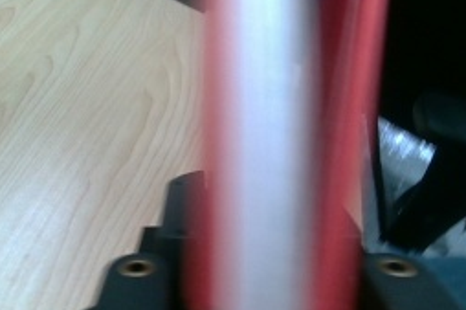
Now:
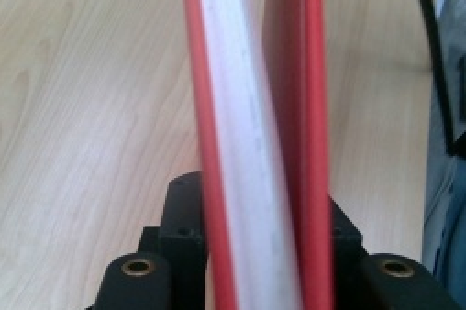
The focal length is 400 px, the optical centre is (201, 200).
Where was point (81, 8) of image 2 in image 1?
[42, 80]
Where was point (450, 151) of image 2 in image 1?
[383, 237]
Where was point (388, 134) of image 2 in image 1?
hidden
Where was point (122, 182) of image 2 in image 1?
[68, 247]
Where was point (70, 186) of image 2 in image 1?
[11, 248]
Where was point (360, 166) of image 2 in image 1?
hidden
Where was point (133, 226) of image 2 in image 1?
[77, 295]
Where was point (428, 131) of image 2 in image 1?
[362, 217]
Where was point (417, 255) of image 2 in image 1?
out of view
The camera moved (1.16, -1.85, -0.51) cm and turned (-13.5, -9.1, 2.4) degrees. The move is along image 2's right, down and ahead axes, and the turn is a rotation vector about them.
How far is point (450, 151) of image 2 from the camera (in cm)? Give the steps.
In image 1: (383, 237)
Lens distortion: small
With the camera's turn undone = (383, 237) rotated by (13.5, 9.1, -2.4) degrees = (468, 131)
Shift in y = 131 - 151 = -20 px
Pixels from centre = 131 - 200 = -69 px
Depth = (focal length * move down - pixels from centre * move ahead) / shift = (400 * (-1.85) - (-69) * (-0.51)) / (-20) = (-740 - 35.19) / (-20) = -775.19 / (-20) = 38.8 cm
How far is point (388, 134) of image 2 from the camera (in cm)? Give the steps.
In image 1: hidden, so can't triangulate
Depth by eye: about 36.8 cm
